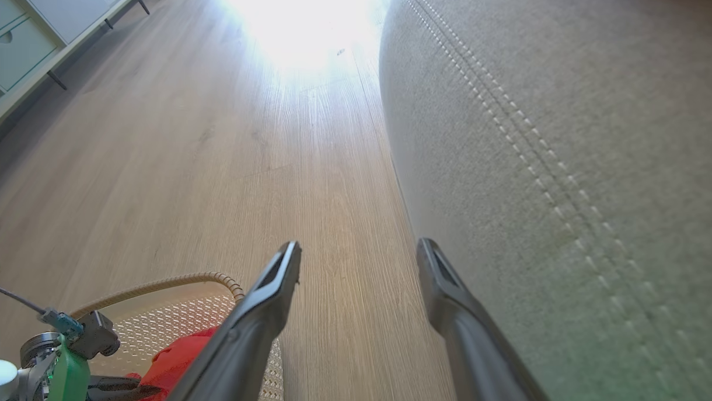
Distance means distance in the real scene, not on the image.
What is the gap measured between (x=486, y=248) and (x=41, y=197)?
123.1 centimetres

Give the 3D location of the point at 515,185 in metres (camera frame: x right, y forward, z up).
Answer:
(0.067, 0.122, 0.006)

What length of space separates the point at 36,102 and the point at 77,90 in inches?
12.54

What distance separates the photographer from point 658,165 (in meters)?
0.087

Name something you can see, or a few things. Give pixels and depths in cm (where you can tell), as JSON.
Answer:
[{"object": "seat", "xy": [566, 138], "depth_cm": 10.9}, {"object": "basket", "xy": [175, 284], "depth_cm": 32.8}, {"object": "clothing", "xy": [175, 358]}, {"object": "pale cabinet", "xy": [18, 44]}]

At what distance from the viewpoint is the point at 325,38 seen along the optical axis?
1.018 m

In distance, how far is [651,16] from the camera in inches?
4.22

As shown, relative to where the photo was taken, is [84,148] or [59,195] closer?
[59,195]

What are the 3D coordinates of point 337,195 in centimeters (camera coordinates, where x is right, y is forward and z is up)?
(-3.6, 57.1, 0.9)

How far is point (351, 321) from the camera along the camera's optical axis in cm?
41.8

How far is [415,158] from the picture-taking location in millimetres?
242

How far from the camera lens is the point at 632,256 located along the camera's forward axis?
0.276 feet

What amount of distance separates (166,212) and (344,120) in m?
0.466

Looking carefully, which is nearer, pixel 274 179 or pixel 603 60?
pixel 603 60

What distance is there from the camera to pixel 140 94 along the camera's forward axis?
109.7 centimetres

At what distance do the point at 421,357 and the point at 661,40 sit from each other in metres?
0.379

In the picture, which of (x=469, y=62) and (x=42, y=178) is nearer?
(x=469, y=62)

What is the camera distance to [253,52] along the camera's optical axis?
109.5 cm
